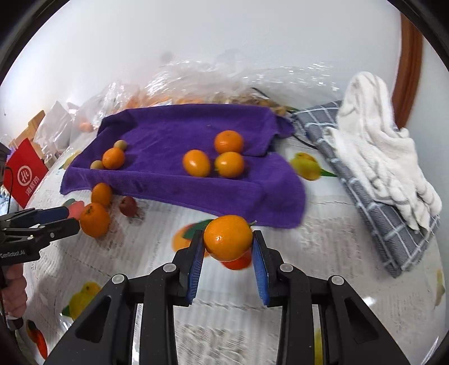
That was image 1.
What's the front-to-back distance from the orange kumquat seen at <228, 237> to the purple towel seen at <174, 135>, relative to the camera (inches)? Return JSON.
{"estimate_in": 7.6}
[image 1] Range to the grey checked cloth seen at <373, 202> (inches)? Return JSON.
{"estimate_in": 6.1}
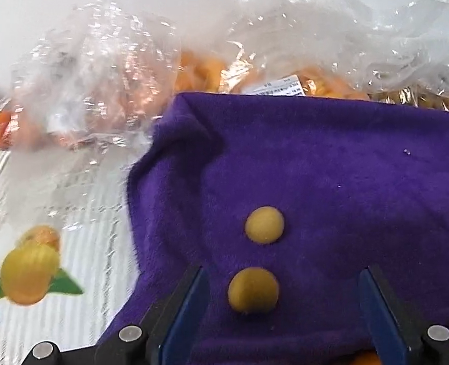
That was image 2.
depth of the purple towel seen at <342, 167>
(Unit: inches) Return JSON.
{"estimate_in": 10.0}
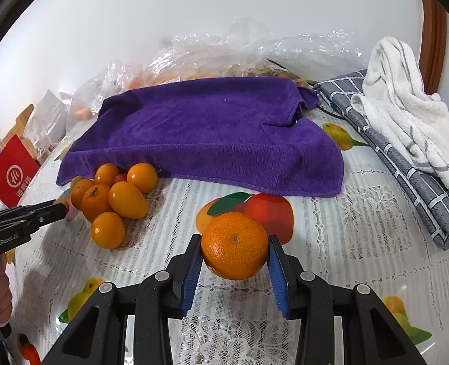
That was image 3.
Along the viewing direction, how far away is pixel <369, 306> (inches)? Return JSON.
{"estimate_in": 1.8}
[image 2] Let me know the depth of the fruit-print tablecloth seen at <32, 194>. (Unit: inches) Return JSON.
{"estimate_in": 9.5}
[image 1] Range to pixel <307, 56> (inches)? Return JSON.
{"estimate_in": 11.3}
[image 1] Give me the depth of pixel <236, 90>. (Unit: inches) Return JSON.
{"estimate_in": 12.3}
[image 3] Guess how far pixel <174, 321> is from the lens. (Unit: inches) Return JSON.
{"estimate_in": 4.2}
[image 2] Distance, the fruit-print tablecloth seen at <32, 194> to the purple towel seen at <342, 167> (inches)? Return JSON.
{"estimate_in": 10.7}
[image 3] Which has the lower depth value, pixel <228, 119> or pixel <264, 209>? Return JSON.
{"estimate": "pixel <264, 209>"}
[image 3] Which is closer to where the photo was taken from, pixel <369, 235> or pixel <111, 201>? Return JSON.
{"estimate": "pixel <369, 235>"}
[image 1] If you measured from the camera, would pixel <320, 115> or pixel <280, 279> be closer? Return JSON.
{"estimate": "pixel <280, 279>"}
